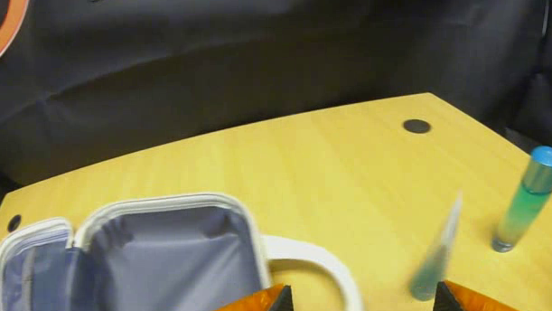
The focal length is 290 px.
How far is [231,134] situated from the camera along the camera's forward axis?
536 mm

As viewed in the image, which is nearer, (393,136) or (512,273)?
(512,273)

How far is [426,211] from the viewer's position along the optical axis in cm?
30.6

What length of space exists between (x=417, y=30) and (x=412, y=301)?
547 millimetres

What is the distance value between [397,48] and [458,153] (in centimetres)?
27.4

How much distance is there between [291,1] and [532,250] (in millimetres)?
557

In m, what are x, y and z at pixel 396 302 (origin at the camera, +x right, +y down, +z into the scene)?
(0.102, 0.157, 0.217)

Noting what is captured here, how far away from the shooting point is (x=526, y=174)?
176 mm

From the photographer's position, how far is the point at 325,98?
55.5 centimetres

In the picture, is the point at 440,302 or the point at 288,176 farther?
the point at 288,176

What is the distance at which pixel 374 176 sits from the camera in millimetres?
379

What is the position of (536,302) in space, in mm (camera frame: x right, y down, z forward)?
(250, 177, 163)

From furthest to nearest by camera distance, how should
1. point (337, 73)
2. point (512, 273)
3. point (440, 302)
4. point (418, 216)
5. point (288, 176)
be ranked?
point (337, 73) > point (288, 176) > point (418, 216) > point (512, 273) > point (440, 302)

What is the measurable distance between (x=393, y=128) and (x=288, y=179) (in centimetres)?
22.3

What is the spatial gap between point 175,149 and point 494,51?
76.3 cm

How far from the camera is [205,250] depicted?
0.955 feet

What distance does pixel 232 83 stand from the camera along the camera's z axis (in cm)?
50.5

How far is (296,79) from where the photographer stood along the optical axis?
1.709 feet

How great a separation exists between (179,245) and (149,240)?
0.044 meters

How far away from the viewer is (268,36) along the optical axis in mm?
463

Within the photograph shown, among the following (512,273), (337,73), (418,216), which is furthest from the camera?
(337,73)

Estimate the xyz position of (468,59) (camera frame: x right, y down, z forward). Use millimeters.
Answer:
(426, -269, 522)
